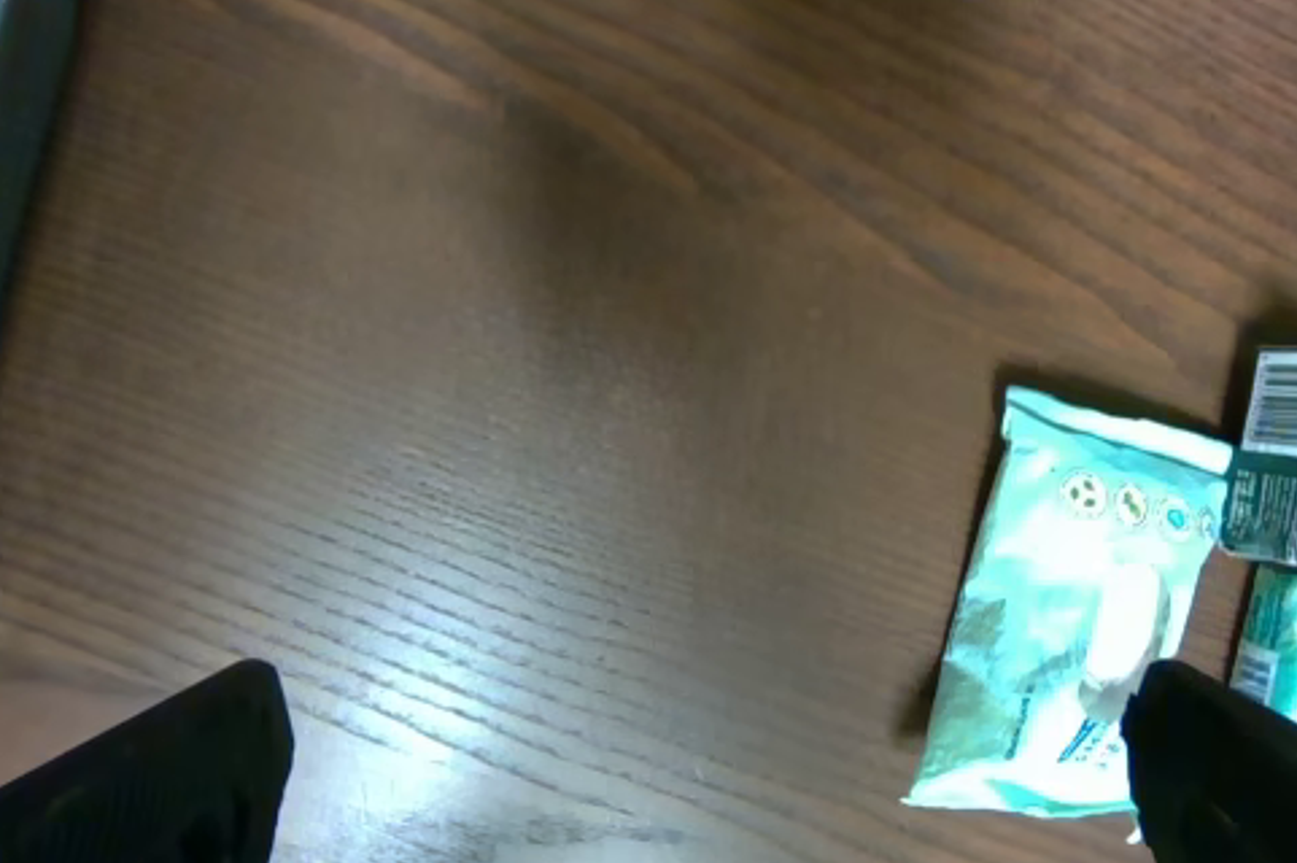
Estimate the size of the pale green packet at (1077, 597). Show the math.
True span ≈ 11.7 cm
Opposite edges: (1023, 813), (1122, 418)
Span in pixels = √((1122 - 1023)² + (813 - 418)²) = 407 px
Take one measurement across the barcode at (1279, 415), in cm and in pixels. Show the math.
True span ≈ 3.0 cm
Opposite edges: (1272, 453), (1292, 353)
Span in pixels = √((1292 - 1272)² + (453 - 353)²) = 102 px
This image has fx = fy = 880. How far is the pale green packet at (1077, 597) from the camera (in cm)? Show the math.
Distance = focal length · true span / span in pixels = 880 · 11.7 / 407 = 25.3 cm
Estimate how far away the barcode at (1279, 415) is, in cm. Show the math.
Distance = focal length · true span / span in pixels = 880 · 3.0 / 102 = 25.9 cm
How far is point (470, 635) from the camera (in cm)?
25.2
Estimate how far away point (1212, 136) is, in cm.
27.2
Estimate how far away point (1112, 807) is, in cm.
24.8
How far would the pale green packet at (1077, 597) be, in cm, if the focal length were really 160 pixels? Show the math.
Distance = focal length · true span / span in pixels = 160 · 11.7 / 407 = 4.6 cm
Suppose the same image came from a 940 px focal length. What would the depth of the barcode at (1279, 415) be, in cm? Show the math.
Distance = focal length · true span / span in pixels = 940 · 3.0 / 102 = 27.6 cm
